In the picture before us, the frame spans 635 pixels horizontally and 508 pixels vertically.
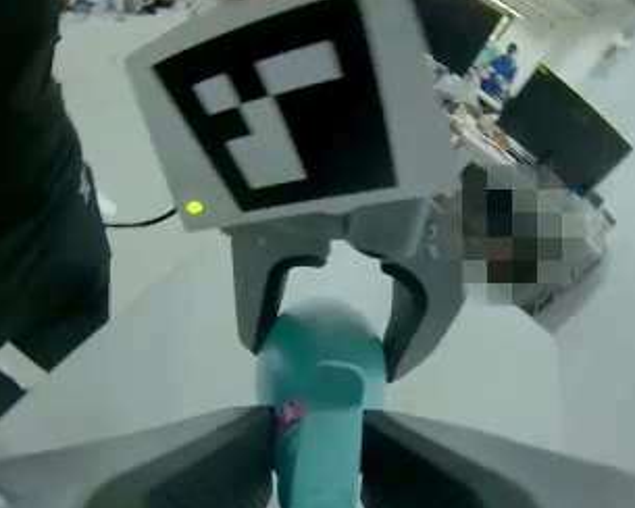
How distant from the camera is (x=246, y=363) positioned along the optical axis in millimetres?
292

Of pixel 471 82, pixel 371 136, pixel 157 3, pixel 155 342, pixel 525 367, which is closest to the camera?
pixel 371 136

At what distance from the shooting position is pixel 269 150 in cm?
8.8

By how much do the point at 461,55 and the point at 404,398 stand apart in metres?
1.56

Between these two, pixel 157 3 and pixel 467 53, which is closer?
pixel 467 53

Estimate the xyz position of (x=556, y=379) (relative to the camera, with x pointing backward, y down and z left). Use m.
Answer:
(-0.474, 0.233, -0.442)

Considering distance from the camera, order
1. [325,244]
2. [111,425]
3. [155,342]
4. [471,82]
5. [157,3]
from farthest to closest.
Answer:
[157,3] > [471,82] > [155,342] > [111,425] > [325,244]

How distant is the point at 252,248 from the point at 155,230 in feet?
4.30

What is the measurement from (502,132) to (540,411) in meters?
1.40

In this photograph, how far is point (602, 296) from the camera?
118.8 centimetres

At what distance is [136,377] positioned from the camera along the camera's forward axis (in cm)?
24.1

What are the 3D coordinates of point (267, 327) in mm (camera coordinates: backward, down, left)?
(-193, 46, 31)

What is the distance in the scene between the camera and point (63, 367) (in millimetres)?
215

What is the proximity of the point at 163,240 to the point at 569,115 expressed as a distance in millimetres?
1896

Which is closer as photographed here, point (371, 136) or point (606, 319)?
point (371, 136)

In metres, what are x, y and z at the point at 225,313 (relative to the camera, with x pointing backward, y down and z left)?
(-0.315, 0.061, 0.095)

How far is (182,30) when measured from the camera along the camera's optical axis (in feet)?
0.21

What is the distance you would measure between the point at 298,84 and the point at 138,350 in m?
0.27

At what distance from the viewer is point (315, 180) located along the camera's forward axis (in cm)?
9.4

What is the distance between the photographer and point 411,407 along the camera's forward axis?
0.34m

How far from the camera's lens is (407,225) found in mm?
107

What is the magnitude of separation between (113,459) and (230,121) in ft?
0.32

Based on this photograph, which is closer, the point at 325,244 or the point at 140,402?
the point at 325,244
